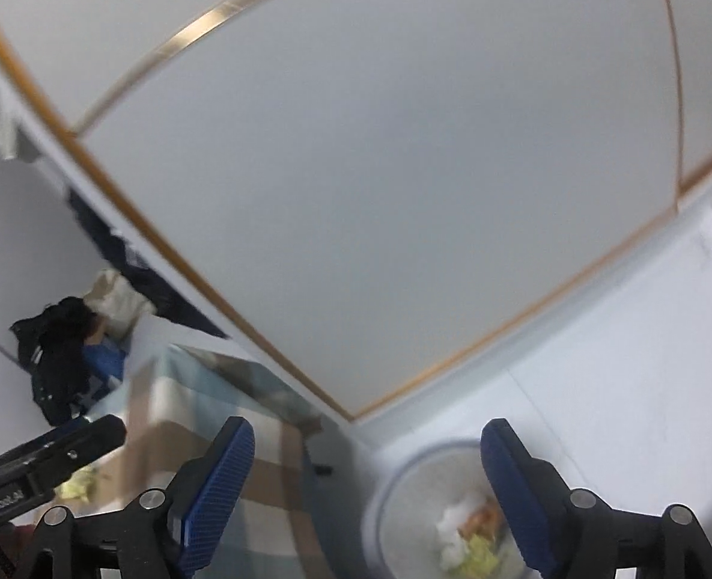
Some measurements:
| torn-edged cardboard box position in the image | Not in this picture. |
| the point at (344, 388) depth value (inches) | 21.2 |
